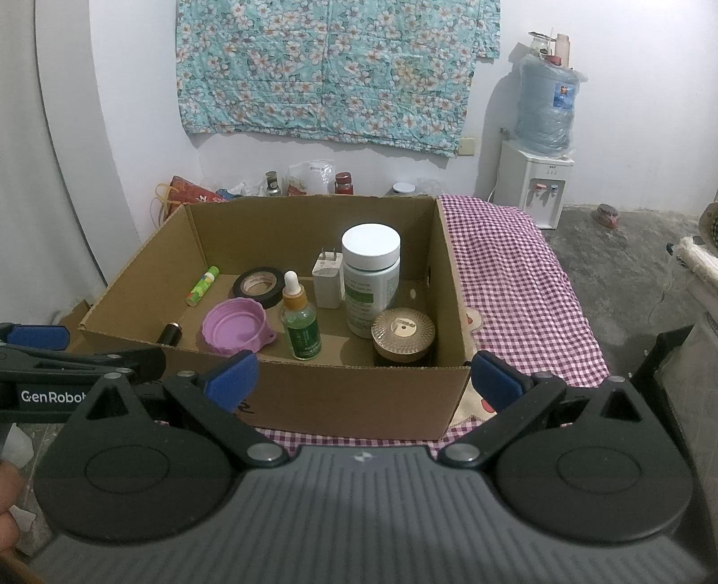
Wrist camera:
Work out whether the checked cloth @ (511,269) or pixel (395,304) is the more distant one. The checked cloth @ (511,269).
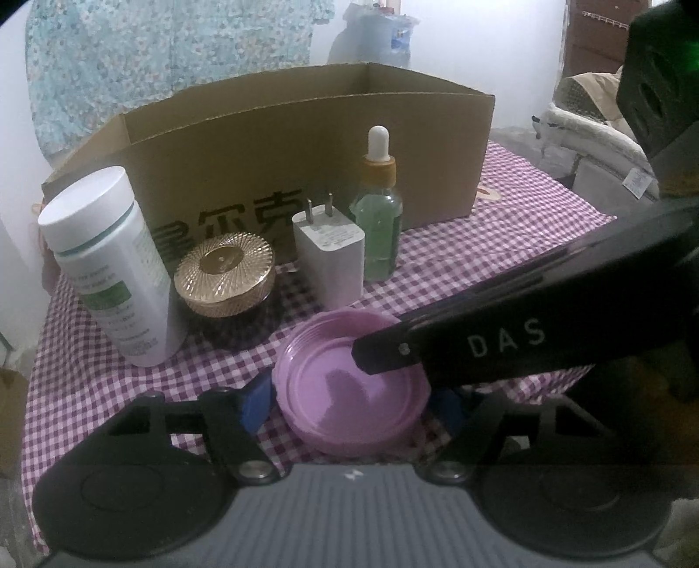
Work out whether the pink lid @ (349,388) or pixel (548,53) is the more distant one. Pixel (548,53).
